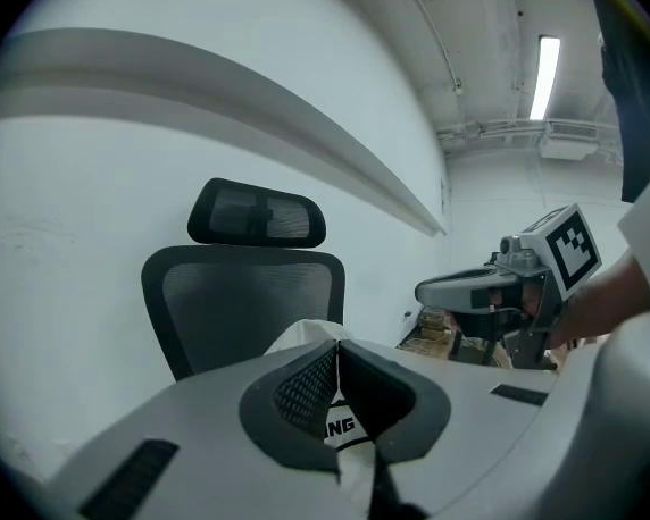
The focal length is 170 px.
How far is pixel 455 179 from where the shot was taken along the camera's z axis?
7.769 ft

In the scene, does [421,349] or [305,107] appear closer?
[305,107]

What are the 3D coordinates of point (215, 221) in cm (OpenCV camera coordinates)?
(-23.8, -8.2, 33.4)

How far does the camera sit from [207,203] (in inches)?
12.52

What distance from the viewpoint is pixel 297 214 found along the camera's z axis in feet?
1.510

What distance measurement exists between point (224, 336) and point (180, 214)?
0.308 metres

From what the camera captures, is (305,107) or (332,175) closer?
(305,107)

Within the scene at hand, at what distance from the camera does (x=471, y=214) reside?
2.271m

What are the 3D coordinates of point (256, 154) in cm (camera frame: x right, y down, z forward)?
(-21.8, -32.7, 46.9)

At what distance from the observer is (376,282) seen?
1006 millimetres

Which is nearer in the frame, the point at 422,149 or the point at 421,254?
the point at 422,149

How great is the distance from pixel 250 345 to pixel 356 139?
75.5 centimetres

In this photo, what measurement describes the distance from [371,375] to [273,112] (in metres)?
0.681

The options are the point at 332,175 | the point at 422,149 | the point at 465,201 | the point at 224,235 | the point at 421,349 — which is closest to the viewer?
the point at 224,235

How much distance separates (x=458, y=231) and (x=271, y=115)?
126.43 inches

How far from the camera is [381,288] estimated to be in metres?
1.051

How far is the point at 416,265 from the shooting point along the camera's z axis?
4.926 feet

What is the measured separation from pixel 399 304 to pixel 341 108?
1360 mm

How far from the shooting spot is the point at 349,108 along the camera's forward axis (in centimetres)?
53.8

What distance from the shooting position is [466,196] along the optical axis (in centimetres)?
227.8

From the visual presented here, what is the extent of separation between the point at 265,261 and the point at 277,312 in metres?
0.134

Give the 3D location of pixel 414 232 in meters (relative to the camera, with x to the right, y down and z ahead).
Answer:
(0.789, -0.248, 1.397)

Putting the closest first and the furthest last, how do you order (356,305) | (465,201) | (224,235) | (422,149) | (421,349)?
(224,235) → (356,305) → (422,149) → (421,349) → (465,201)
